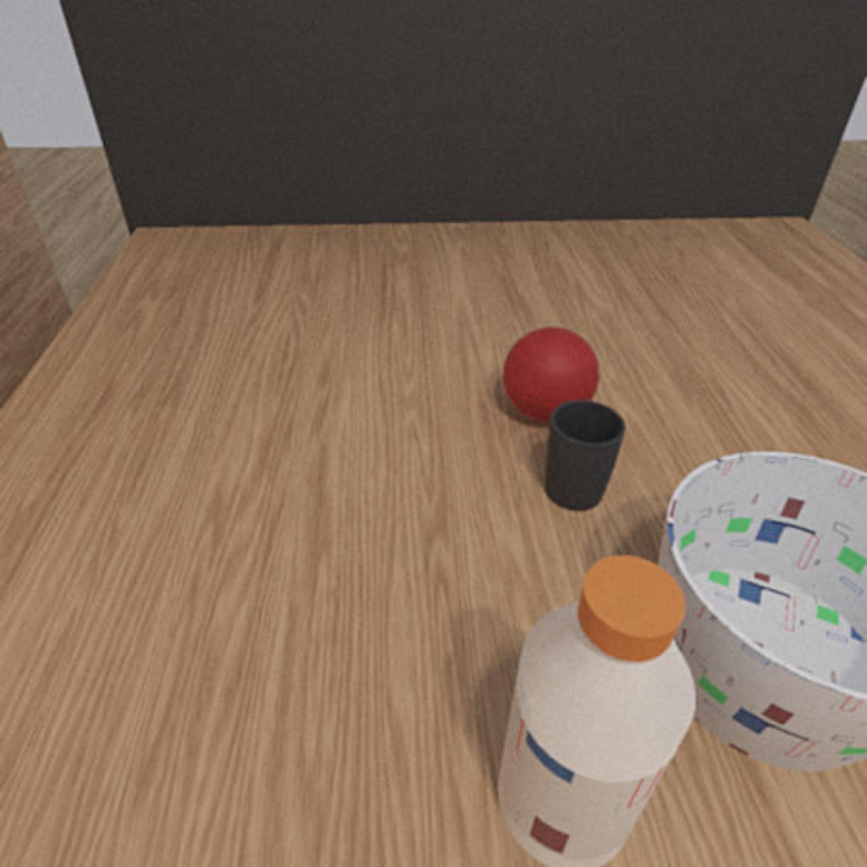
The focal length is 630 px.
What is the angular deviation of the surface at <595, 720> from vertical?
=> Around 30 deg
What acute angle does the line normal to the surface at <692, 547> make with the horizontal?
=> Around 11 deg
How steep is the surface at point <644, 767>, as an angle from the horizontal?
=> Around 90 deg
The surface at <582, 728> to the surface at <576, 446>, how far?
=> Around 209 mm
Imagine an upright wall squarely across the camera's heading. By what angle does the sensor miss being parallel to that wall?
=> Around 39 deg
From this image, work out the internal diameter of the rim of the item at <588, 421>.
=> Around 42 mm
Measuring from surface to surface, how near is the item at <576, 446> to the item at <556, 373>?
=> Around 29 mm
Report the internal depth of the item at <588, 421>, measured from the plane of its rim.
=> Around 58 mm
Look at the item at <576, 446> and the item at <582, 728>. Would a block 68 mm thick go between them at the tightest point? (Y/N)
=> Y
